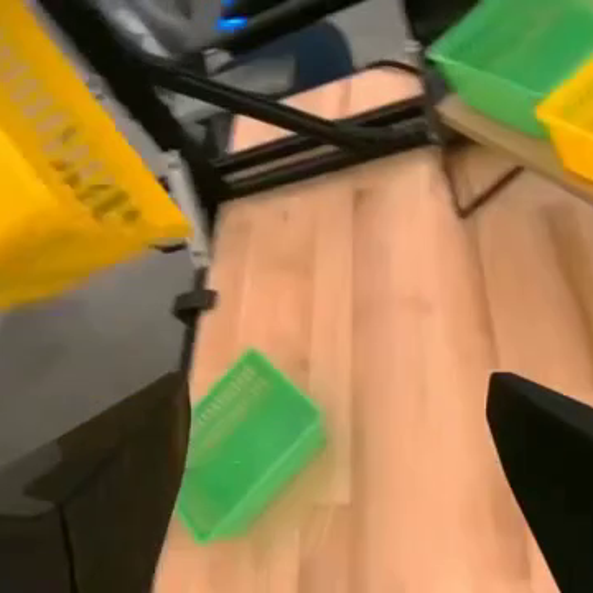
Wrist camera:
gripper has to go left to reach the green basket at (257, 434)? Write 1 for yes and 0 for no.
1
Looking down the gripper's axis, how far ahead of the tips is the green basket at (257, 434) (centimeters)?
I'd say 36.2 centimeters.
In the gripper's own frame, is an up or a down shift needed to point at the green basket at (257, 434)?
Shift down.
